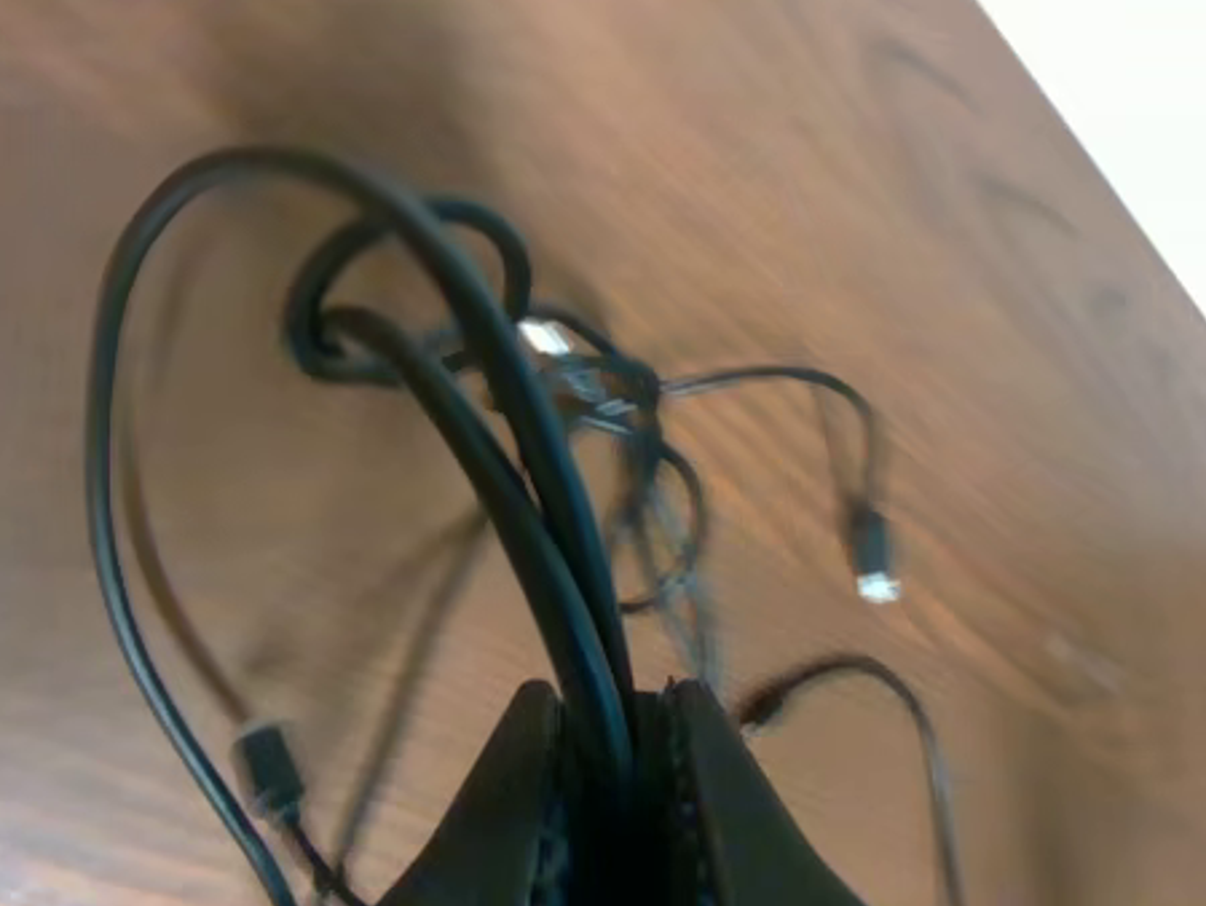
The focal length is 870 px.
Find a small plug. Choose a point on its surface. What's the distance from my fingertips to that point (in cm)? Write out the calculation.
Where the fingertips would meet: at (609, 738), depth ≈ 9.5 cm
Small plug: at (869, 532), depth ≈ 38.6 cm
Forward = object depth - fingertip depth = 38.6 - 9.5 = 29.1 cm
Right of the fingertips ≈ 11.2 cm
Down from the fingertips ≈ 1.1 cm
Total distance = sqrt(forward^2 + right^2 + down^2) = sqrt(29.1^2 + 11.2^2 + 1.1^2) = 31.2 cm
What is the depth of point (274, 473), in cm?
23.7
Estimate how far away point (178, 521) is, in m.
0.221
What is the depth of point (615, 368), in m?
0.308
